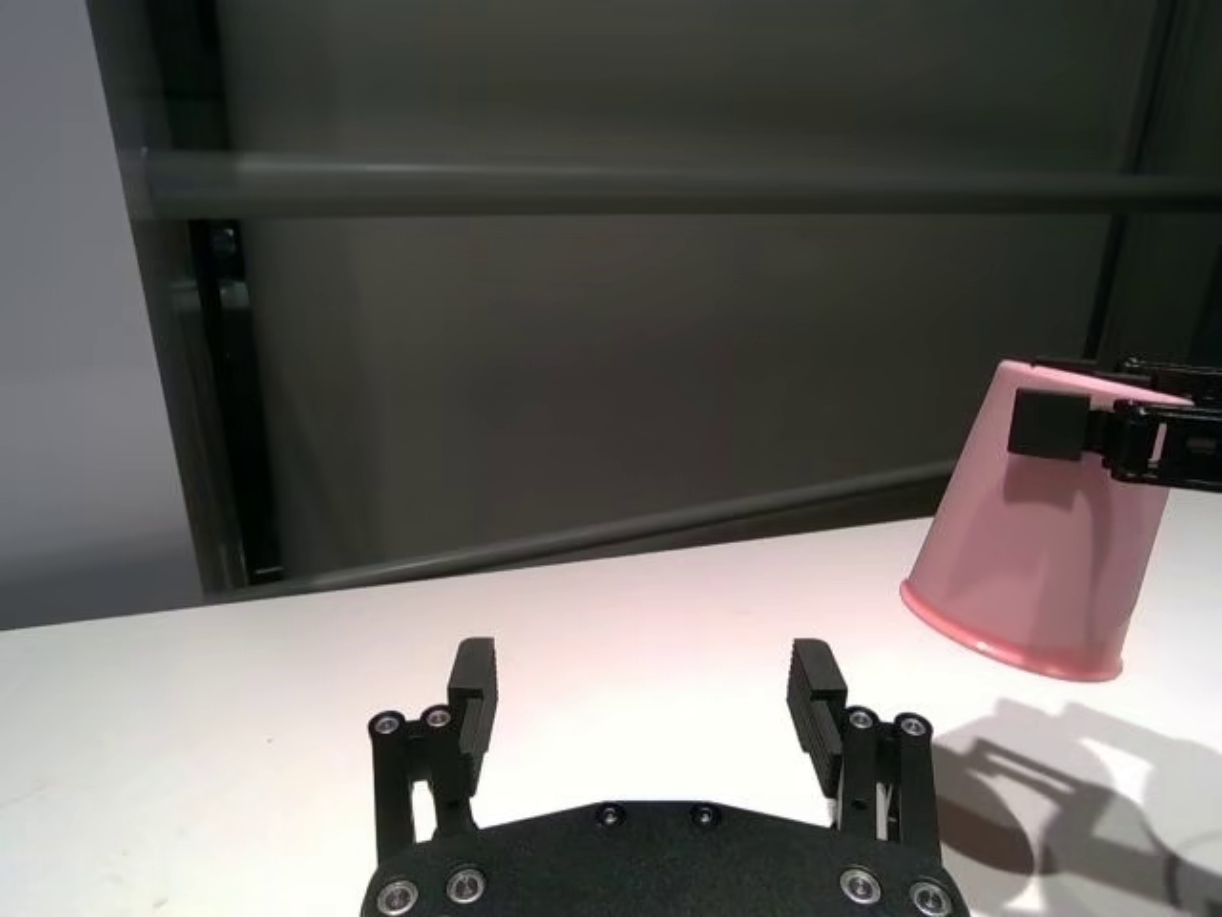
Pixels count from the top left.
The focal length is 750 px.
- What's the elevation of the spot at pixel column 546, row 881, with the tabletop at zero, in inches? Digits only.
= 5
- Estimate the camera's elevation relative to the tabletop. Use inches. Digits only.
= 9
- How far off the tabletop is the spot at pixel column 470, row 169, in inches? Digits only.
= 9
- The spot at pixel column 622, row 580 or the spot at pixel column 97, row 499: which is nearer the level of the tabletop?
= spot at pixel column 622, row 580
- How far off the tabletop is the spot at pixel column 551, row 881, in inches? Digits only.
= 5
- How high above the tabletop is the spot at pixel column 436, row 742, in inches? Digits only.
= 5
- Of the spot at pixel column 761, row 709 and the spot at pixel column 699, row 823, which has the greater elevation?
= spot at pixel column 699, row 823
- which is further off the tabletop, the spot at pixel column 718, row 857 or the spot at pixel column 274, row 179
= spot at pixel column 274, row 179
